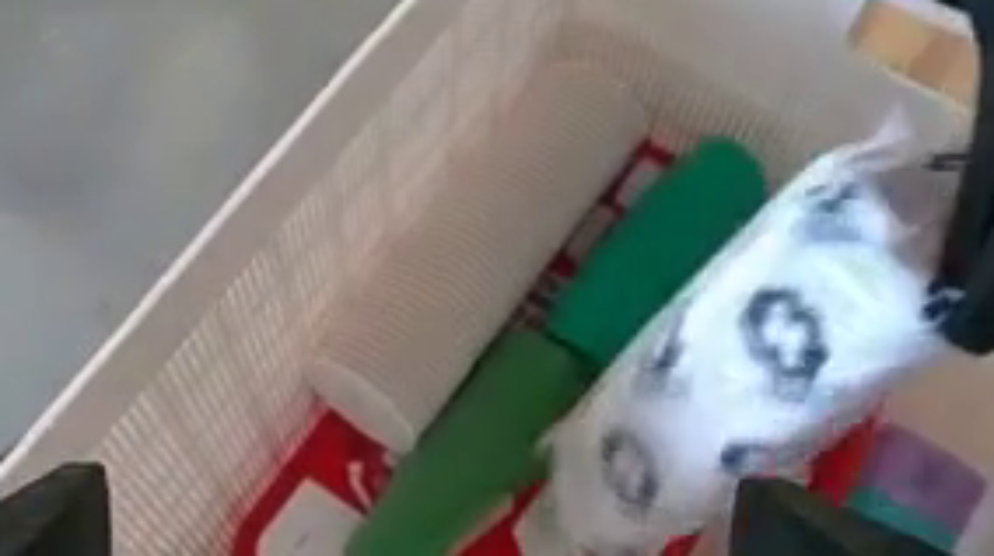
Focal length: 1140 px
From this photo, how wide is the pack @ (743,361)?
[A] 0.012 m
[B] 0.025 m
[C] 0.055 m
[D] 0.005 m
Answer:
[C]
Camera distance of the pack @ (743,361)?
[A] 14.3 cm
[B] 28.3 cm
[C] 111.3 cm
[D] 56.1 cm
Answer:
[B]
